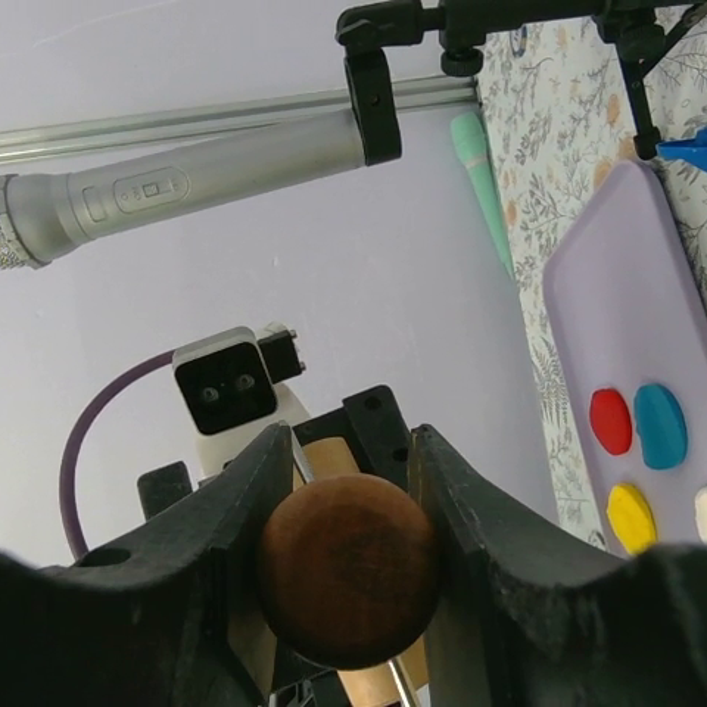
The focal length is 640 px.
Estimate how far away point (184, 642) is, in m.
0.063
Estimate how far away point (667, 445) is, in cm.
44.2
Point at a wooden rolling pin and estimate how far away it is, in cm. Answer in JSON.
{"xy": [346, 548], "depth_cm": 8.9}
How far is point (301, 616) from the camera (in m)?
0.088
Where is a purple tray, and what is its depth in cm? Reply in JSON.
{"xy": [632, 335], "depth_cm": 48.0}
